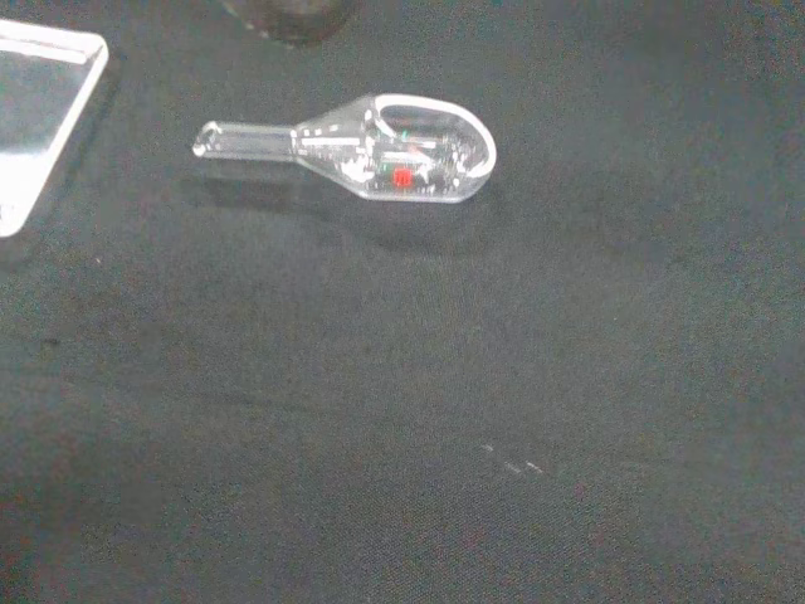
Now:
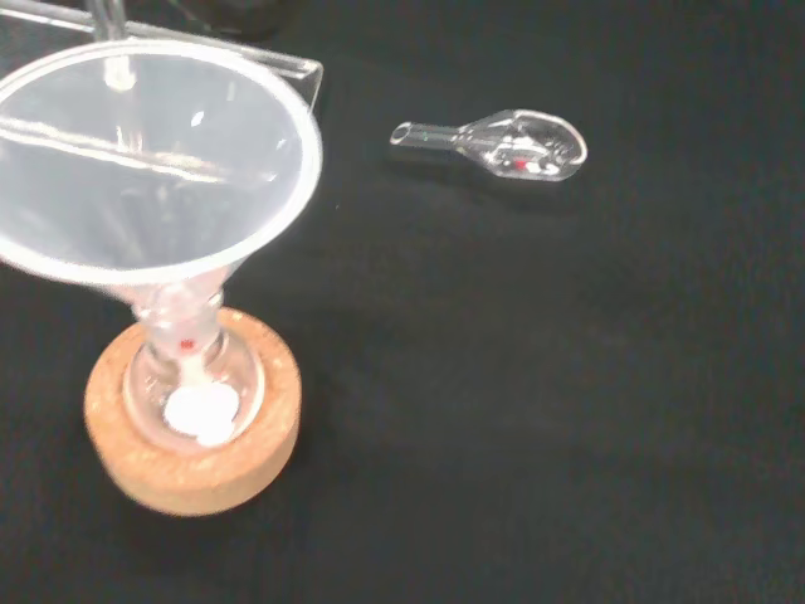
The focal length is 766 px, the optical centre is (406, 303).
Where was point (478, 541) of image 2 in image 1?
out of view
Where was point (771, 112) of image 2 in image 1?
[778, 84]
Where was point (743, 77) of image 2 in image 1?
[738, 35]
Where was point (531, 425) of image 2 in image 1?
out of view
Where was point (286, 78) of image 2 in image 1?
[55, 63]
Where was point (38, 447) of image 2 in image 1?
out of view
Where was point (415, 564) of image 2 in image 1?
out of view
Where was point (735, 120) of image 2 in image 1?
[725, 97]
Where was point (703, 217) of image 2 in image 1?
[676, 246]
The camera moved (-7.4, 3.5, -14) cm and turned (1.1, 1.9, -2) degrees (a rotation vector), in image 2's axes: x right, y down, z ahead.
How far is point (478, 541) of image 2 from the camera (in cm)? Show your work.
Match in image 1: out of view, so can't triangulate
Estimated depth: about 31.0 cm
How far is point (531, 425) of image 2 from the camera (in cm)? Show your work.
Match in image 1: out of view, so can't triangulate
Estimated depth: about 34.2 cm
